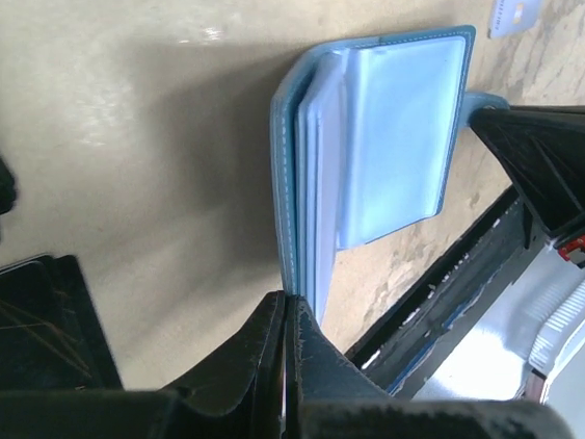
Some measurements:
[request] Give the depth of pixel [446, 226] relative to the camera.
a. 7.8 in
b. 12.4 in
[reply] b.
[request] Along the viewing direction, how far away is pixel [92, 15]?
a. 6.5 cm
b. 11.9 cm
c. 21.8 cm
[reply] b.
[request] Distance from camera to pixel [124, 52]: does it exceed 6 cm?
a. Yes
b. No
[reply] a.
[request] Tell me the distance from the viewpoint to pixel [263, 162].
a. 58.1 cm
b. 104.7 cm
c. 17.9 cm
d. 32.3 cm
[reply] c.
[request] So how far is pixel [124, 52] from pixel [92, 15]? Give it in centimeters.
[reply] 1.2 cm
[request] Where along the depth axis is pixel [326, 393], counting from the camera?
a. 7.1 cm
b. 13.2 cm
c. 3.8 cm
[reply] a.
